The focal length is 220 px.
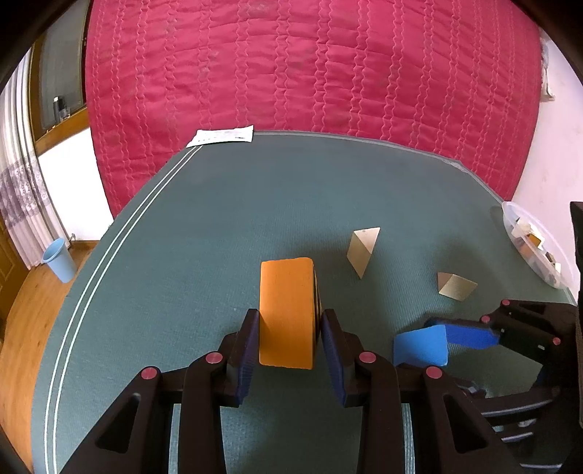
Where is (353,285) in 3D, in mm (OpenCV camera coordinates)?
(49, 24, 175)

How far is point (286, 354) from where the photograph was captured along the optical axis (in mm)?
107

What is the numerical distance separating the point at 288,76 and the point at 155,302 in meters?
0.565

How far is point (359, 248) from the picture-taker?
0.173m

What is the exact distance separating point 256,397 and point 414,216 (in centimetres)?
26.7

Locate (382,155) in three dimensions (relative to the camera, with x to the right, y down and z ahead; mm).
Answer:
(191, -216, 419)

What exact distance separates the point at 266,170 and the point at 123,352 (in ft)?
0.968

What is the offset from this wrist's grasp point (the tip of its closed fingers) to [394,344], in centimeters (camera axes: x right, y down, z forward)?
(7.1, 2.6, 0.7)

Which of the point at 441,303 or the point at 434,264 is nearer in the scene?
the point at 441,303

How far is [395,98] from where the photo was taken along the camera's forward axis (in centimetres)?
45.9

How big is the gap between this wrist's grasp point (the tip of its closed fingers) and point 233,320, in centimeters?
4.6

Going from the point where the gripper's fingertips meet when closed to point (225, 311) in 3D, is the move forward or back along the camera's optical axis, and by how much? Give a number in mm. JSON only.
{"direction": "forward", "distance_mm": 21}

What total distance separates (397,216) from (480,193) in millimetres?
337

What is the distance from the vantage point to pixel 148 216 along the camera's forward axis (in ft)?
0.755

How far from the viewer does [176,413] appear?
3.68 inches

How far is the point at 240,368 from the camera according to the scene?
0.074 meters

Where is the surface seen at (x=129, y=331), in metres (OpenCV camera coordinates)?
(-0.123, 0.056, 0.129)

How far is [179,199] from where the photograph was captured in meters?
0.258

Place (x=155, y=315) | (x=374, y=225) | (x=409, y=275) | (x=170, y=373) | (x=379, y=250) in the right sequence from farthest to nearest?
(x=374, y=225), (x=379, y=250), (x=409, y=275), (x=155, y=315), (x=170, y=373)

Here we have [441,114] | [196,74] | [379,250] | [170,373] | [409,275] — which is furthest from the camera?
[441,114]

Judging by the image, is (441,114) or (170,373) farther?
(441,114)

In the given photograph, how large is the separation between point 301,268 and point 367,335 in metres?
0.073

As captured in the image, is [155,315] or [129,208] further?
[129,208]

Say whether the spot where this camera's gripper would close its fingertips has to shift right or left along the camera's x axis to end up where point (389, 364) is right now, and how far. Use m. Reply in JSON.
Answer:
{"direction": "right", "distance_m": 0.037}

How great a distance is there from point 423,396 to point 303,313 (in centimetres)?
6.9

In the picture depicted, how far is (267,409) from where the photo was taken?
0.349ft

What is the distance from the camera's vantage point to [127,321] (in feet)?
0.443
